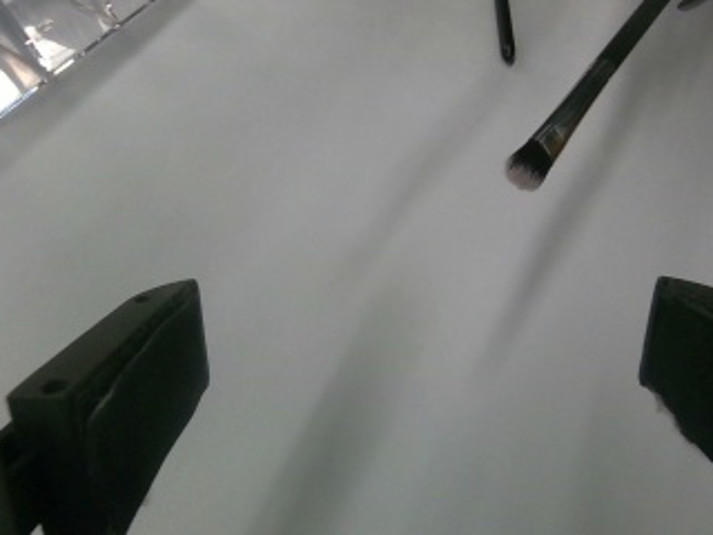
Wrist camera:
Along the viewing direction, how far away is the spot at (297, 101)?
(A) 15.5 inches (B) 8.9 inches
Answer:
B
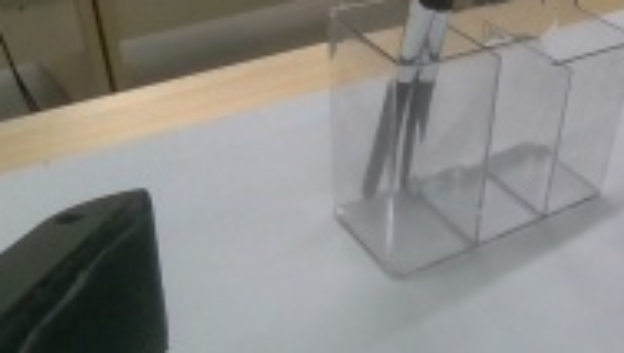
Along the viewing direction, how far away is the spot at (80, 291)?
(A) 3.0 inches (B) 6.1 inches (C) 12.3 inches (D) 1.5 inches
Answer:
A
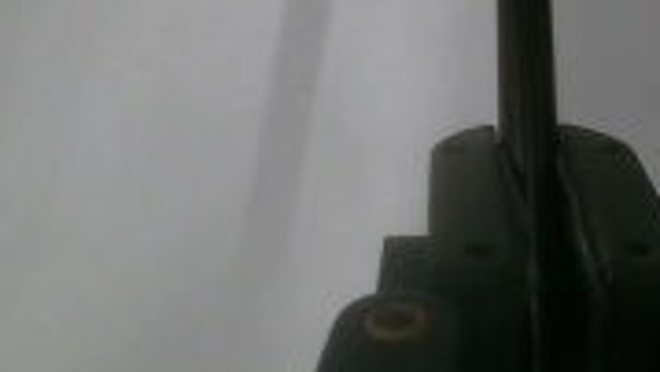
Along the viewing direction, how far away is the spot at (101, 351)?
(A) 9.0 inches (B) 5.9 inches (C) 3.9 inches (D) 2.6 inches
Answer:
B
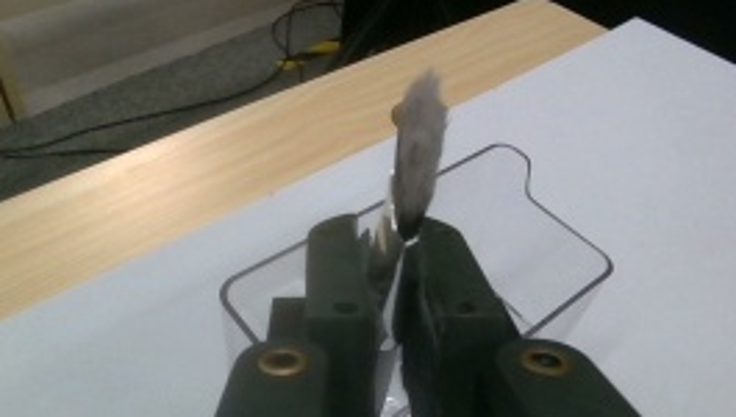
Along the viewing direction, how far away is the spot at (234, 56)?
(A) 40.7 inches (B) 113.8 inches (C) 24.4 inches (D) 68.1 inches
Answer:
D
